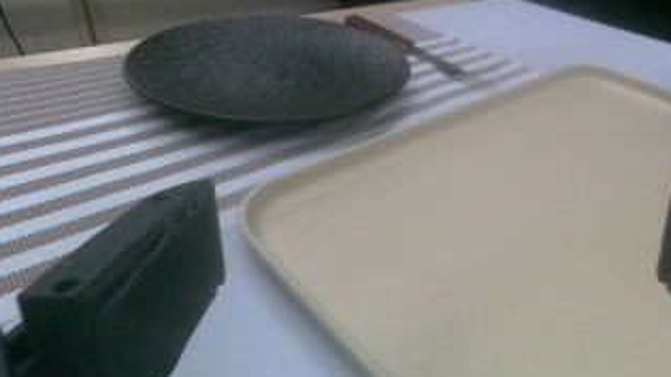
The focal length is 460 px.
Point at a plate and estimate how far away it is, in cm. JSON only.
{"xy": [254, 69], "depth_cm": 37.4}
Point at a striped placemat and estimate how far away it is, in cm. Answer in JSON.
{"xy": [62, 148], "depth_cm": 27.0}
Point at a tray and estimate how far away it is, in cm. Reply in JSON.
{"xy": [459, 241], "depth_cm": 23.3}
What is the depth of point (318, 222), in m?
0.235
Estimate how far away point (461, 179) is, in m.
0.279
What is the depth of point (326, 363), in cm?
17.4
